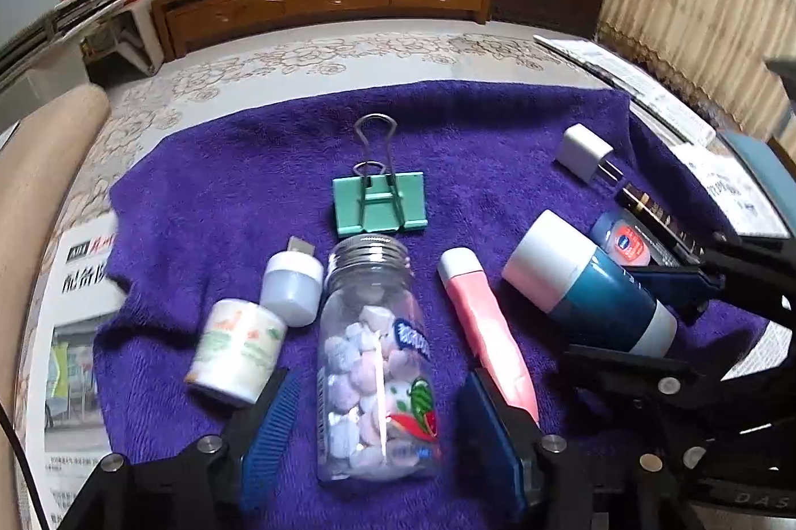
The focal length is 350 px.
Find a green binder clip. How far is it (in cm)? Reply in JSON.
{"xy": [381, 204], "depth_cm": 15.5}
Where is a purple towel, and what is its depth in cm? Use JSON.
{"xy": [227, 164], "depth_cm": 16.7}
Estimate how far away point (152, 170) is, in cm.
14.1
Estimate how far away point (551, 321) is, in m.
0.139
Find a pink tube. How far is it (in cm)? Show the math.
Location: (487, 330)
Opposite edges: (469, 347), (509, 329)
Span in the image = √((509 − 469)² + (347 − 329)²) = 44 px
True span ≈ 1.7 cm
Distance from the camera = focal length × true span / span in the image = 350 × 1.7 / 44 = 13.5 cm
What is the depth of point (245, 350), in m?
0.103
